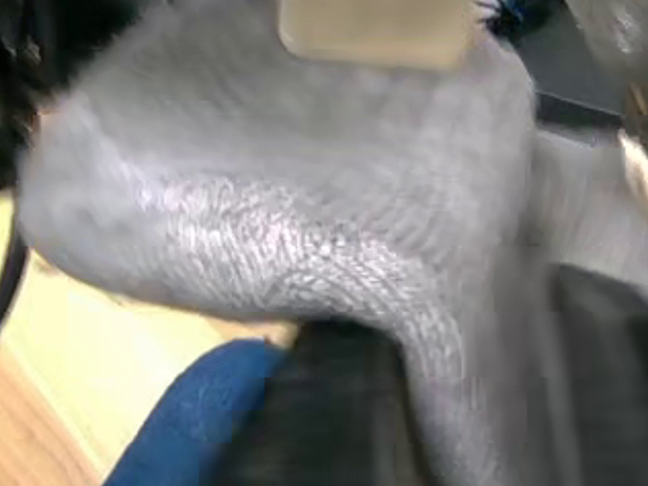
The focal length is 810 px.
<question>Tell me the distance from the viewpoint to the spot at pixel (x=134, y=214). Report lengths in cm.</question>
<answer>It's 8.4 centimeters away.</answer>
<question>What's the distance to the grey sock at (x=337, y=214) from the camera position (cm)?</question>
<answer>Maybe 8.1 centimeters.</answer>
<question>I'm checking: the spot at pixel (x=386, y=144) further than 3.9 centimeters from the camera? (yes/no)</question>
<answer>yes</answer>
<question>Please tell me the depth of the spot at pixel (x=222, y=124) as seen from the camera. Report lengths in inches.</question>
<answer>That's 3.5 inches.</answer>
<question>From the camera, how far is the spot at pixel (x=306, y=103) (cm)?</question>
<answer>Depth: 9.0 centimeters.</answer>
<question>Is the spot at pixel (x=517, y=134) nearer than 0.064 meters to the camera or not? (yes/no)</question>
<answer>no</answer>
